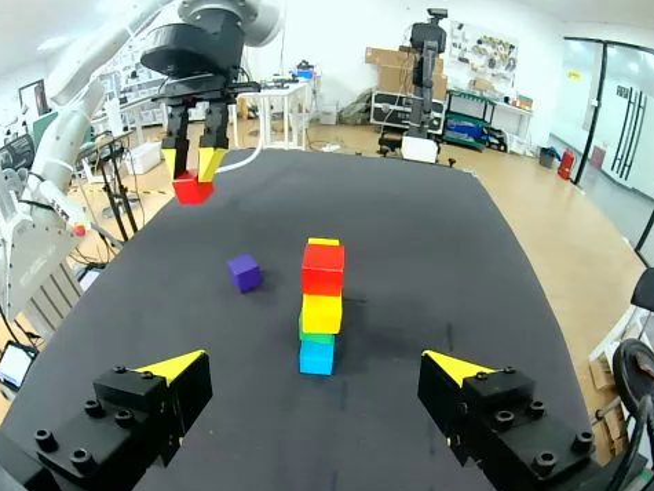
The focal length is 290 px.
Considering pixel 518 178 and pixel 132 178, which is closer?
pixel 132 178

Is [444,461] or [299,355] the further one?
[299,355]

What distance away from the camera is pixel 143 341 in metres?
0.272

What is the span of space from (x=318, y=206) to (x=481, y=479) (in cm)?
46.6

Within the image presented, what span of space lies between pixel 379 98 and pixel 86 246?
134.58 inches

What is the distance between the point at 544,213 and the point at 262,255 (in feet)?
8.841

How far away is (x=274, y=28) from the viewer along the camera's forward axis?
0.951ft

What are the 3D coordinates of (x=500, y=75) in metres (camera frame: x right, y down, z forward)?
(2.476, -2.461, 3.099)

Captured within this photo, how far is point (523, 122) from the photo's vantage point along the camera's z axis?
133.86 inches

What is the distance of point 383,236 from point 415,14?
3.966 m

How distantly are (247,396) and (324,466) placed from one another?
0.097 metres

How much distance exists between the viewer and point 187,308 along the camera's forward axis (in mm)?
318

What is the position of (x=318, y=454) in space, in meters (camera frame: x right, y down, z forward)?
(-0.007, 0.173, 0.197)

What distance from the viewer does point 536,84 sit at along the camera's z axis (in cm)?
300.9

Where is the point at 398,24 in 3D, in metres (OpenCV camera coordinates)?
(0.932, -2.900, 2.914)

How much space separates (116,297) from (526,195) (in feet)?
10.136

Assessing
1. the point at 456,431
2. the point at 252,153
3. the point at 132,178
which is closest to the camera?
the point at 456,431

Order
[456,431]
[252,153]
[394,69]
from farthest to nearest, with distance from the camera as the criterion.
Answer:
[394,69]
[252,153]
[456,431]

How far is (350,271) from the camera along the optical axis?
384 mm

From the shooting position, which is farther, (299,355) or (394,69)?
(394,69)

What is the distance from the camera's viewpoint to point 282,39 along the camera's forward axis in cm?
320.2

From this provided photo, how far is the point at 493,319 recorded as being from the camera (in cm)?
31.7

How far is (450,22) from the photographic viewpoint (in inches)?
110.18
